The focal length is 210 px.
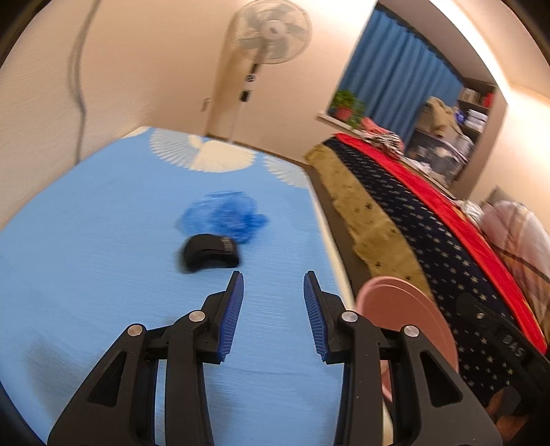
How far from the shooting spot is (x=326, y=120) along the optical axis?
1.43 metres

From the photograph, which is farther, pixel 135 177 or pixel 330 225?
pixel 330 225

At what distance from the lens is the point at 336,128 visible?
1.48 m

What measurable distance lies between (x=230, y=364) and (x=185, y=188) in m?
0.27

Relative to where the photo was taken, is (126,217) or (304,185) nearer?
(126,217)

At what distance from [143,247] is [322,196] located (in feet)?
2.76

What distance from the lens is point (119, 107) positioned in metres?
0.31

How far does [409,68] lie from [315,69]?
1482 millimetres

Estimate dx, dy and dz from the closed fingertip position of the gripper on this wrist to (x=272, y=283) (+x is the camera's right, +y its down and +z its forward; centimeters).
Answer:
(-0.2, 3.1, 9.9)

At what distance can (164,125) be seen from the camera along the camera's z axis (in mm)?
631

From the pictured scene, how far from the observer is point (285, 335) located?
0.18 metres

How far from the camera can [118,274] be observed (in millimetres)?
162

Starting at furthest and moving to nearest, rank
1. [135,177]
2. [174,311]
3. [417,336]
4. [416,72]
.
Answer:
[416,72], [135,177], [174,311], [417,336]

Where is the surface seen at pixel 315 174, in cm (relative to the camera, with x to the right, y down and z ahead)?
(21.7, -26.8, 110.0)

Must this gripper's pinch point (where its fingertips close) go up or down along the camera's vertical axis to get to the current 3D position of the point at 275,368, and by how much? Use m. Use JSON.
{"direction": "down", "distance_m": 0.087}

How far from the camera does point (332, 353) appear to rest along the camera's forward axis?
65mm

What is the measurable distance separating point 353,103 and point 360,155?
1.14 meters

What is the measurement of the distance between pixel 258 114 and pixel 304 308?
144.2 centimetres

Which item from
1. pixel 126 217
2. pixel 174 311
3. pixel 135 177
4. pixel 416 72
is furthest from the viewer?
pixel 416 72

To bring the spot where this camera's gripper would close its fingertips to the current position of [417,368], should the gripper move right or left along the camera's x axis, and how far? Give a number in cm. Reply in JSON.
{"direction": "right", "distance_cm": 4.8}

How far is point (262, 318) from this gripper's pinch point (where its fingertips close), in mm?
82

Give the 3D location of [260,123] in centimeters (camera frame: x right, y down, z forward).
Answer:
(-10.3, -72.5, 139.4)

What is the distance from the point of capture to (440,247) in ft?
1.11

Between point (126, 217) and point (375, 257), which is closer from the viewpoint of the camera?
point (126, 217)

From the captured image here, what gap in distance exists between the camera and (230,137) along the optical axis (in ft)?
4.12

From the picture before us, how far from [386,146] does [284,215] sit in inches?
31.59

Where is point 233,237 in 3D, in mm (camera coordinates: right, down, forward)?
(-50, 16, 252)
